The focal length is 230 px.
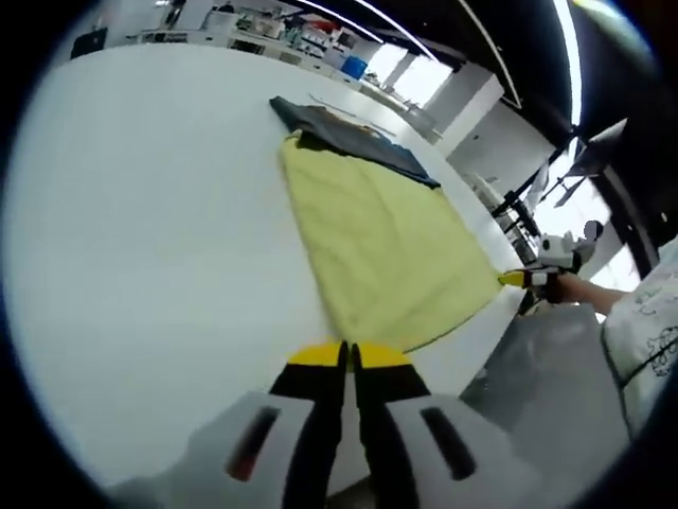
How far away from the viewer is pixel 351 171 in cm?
26.0

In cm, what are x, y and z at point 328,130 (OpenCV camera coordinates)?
(-2.9, -18.1, 30.7)

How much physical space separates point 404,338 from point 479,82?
4993mm

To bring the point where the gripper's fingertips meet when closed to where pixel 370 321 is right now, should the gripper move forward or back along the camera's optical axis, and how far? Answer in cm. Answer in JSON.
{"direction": "forward", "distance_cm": 2.5}

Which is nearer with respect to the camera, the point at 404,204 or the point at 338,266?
the point at 338,266

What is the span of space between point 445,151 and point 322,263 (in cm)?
495.8

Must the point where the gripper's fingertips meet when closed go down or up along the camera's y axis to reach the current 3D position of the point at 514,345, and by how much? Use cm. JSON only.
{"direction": "down", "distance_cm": 9.6}

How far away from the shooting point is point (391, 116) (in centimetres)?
87.7

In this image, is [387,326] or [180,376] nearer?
[180,376]

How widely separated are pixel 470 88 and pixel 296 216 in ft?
16.16

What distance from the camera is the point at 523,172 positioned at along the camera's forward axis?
11.448 ft

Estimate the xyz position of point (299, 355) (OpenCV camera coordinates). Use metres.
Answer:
(-0.023, 0.051, 0.097)

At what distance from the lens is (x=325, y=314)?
0.14 metres

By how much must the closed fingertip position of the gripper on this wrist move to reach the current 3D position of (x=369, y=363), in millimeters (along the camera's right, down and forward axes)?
(12, 1, -32)

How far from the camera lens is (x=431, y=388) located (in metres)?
0.14

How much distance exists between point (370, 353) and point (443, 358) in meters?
0.11

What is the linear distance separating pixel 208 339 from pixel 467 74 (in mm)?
5297

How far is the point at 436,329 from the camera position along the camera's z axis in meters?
0.18

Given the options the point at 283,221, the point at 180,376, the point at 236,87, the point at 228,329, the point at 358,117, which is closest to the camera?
the point at 180,376

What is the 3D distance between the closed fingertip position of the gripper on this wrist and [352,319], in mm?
20

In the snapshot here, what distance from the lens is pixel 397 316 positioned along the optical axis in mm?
166

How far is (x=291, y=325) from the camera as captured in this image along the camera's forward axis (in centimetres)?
12.0

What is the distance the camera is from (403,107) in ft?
8.57

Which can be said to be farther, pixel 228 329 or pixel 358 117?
pixel 358 117

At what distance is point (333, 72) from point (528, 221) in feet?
7.50

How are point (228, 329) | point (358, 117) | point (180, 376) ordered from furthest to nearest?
1. point (358, 117)
2. point (228, 329)
3. point (180, 376)

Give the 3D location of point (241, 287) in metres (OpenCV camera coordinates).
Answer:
(-0.061, 0.022, 0.116)
